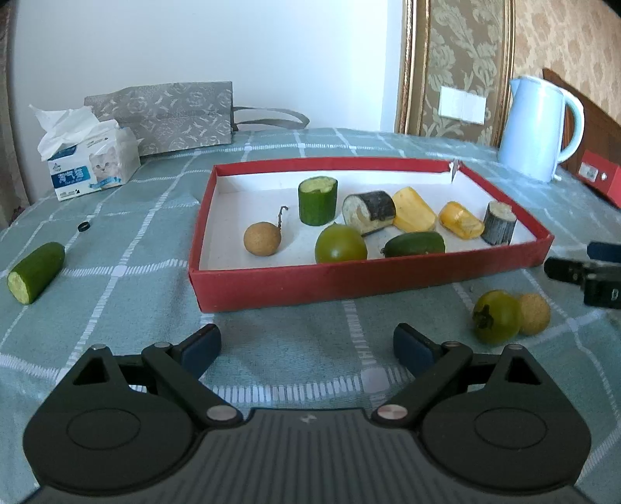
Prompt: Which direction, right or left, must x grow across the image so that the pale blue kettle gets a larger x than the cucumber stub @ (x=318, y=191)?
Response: right

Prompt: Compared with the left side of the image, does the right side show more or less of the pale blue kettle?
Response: more

